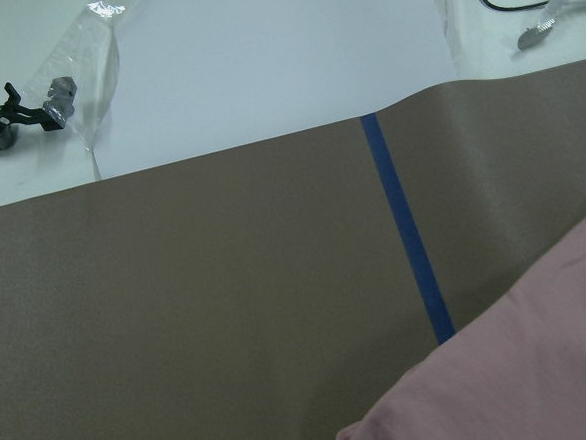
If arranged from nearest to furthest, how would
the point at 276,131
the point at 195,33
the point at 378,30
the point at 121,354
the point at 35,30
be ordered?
the point at 121,354 → the point at 276,131 → the point at 378,30 → the point at 195,33 → the point at 35,30

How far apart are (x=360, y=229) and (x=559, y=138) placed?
0.432 feet

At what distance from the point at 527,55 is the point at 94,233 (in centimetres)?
41.0

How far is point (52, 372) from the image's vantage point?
0.853ft

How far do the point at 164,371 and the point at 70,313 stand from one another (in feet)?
0.236

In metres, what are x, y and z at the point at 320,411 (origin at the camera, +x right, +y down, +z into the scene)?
(0.014, 0.096, 0.232)

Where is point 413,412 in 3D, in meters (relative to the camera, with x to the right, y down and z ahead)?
(0.058, 0.093, 0.225)

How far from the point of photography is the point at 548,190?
0.879ft

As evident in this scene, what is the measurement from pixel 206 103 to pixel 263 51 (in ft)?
0.267

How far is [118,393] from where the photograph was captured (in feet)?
0.820

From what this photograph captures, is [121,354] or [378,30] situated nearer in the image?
[121,354]

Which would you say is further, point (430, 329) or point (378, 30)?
point (378, 30)

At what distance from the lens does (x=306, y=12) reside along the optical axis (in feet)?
1.612

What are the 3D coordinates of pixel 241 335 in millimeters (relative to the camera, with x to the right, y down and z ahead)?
(-28, 63, 255)

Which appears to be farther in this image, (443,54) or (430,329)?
(443,54)

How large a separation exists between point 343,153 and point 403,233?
0.065 m

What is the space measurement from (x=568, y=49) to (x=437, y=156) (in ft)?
0.845

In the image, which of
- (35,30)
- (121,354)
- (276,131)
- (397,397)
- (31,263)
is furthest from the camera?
(35,30)

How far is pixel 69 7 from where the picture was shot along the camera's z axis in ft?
1.812

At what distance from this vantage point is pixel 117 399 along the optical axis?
0.815 feet

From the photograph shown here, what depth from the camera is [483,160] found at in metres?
0.281

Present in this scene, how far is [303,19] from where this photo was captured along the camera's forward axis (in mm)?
488

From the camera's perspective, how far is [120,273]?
0.924ft
